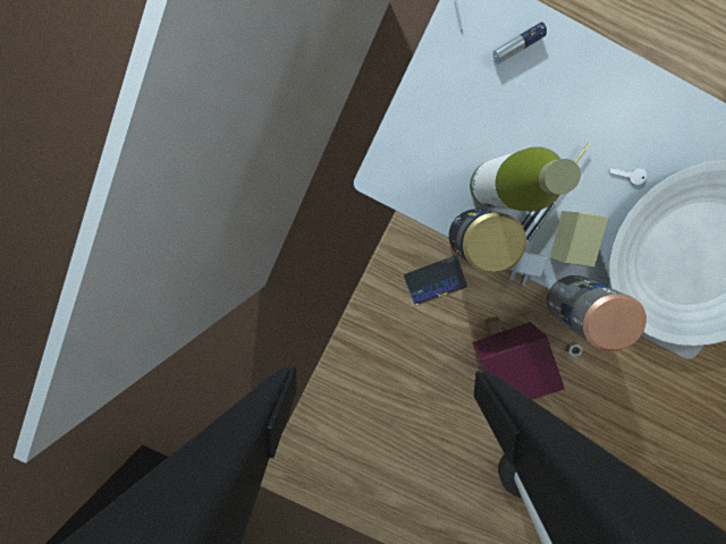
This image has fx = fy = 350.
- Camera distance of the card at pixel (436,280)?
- Roughly 542 mm
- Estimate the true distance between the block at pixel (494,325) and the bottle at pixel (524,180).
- Roughly 259 mm
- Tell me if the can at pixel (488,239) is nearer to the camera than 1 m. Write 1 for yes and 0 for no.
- 1
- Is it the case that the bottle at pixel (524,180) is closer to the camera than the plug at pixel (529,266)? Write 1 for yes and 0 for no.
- 1
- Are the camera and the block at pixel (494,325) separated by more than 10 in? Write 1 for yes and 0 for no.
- 1
